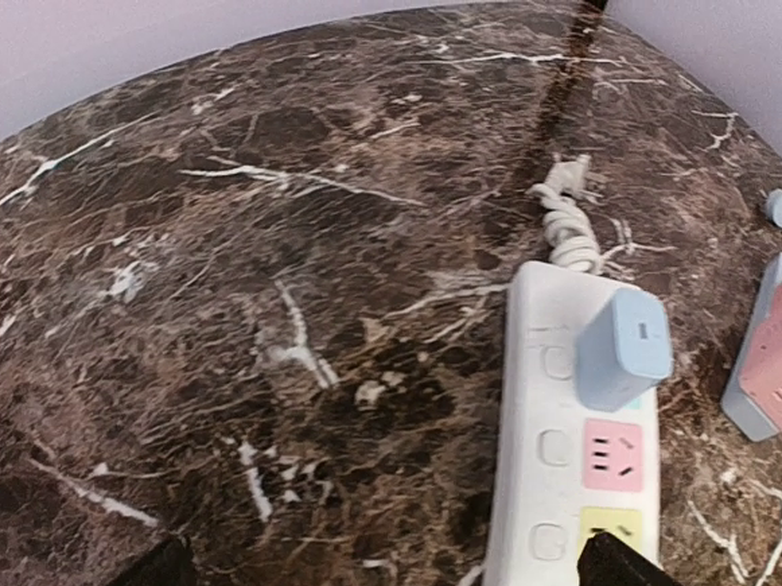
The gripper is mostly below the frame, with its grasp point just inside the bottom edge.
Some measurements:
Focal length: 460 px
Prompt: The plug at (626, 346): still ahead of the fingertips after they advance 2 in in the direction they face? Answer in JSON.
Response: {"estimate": true}

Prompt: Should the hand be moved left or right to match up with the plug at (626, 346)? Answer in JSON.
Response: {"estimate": "right"}

